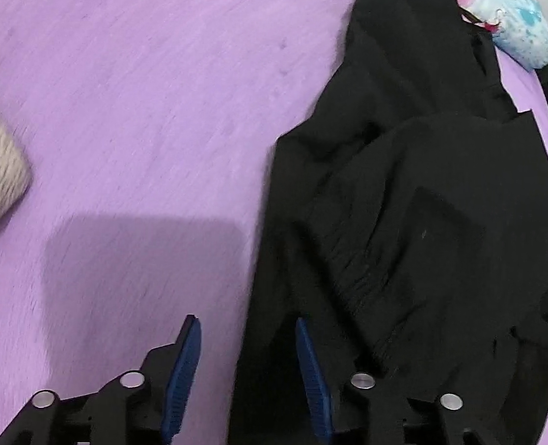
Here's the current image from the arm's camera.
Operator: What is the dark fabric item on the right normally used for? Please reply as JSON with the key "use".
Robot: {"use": "It looks like a piece of clothing, which is normally worn on the body."}
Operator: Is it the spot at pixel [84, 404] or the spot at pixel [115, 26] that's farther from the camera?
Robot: the spot at pixel [115, 26]
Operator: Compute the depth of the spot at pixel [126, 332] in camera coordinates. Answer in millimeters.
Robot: 132 mm
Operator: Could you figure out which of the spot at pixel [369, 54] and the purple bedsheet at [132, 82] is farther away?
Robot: the spot at pixel [369, 54]
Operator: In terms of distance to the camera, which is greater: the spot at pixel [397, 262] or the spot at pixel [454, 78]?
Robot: the spot at pixel [454, 78]
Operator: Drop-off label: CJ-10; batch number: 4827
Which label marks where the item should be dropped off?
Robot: The drop-off label is CJ-10.
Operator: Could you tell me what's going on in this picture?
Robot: A rumpled black garment lies on a light purple, sheet-like surface, with black gripper fingers showing at the bottom edge and a shadow on the left.
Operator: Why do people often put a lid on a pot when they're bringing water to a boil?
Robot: A lid traps heat and steam, so the water boils faster and uses less energy.
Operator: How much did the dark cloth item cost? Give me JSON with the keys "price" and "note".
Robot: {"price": null, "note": "The price can't be told from the photo."}
